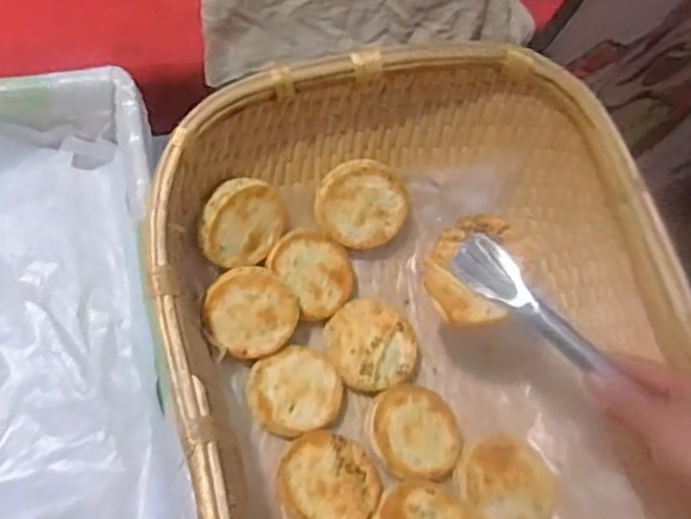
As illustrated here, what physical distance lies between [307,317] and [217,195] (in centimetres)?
16.7

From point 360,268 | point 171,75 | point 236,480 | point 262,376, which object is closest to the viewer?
point 236,480

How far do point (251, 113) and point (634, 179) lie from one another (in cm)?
37.0

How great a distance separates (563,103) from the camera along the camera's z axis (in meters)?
0.796

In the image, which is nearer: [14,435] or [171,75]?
[14,435]

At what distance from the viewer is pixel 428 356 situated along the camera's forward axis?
2.817ft

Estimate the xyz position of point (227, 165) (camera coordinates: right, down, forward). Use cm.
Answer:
(-12.0, -9.6, 73.0)

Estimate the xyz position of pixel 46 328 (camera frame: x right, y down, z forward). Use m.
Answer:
(-0.322, 0.075, 0.743)

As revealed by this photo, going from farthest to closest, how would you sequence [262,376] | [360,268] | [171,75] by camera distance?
1. [171,75]
2. [360,268]
3. [262,376]

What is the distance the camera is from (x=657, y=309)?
29.69 inches

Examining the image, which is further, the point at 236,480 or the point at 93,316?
the point at 93,316

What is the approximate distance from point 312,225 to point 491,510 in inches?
13.60

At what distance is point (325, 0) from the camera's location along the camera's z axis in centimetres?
106.2

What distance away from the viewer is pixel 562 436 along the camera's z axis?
83.7 cm

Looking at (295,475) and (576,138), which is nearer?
(295,475)

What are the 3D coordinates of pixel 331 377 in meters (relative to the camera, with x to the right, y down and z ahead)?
(-0.017, 0.124, 0.778)

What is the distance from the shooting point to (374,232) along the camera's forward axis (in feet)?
2.687

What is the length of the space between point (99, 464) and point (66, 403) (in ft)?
0.237

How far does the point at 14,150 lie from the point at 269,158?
309 mm

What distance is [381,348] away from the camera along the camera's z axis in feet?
2.632

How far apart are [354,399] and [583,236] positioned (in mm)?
299

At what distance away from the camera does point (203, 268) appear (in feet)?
2.450

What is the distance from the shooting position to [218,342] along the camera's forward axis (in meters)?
0.739
